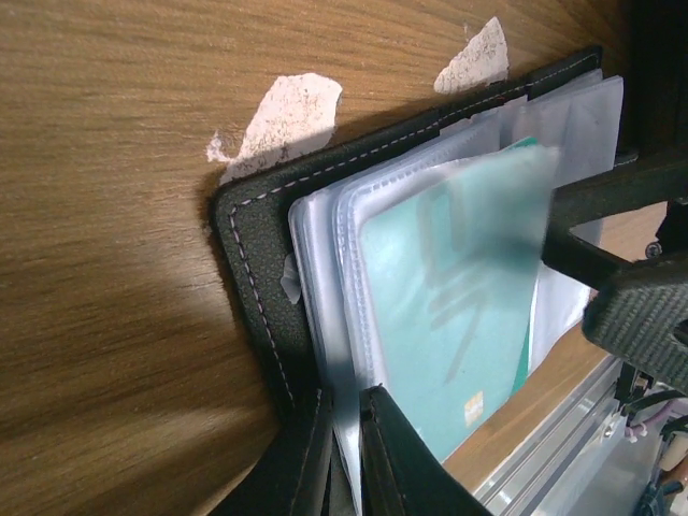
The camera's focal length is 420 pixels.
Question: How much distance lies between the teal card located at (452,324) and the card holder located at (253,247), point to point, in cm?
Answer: 5.7cm.

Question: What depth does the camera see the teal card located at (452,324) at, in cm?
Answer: 10.7cm.

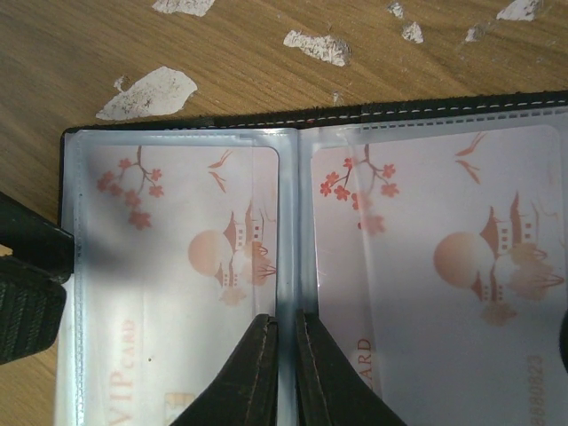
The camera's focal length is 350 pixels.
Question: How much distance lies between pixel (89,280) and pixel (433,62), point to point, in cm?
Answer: 11.3cm.

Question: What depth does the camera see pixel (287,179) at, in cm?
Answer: 9.2cm.

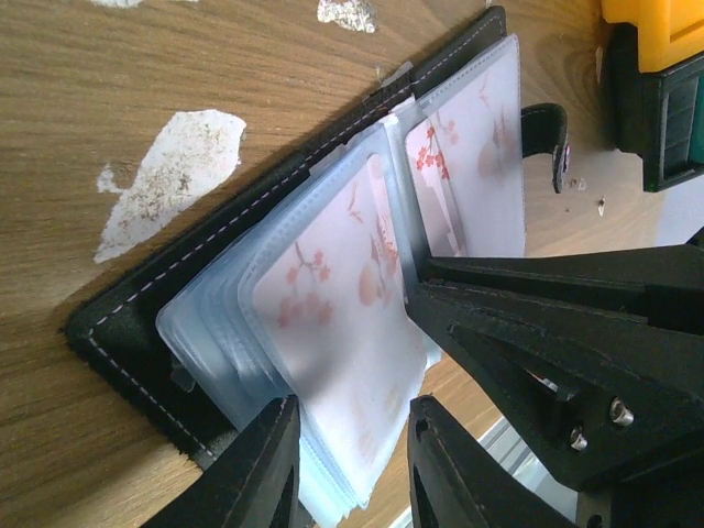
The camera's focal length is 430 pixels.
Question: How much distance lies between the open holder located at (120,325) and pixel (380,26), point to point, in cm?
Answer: 9.2cm.

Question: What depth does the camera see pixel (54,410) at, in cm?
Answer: 7.4cm.

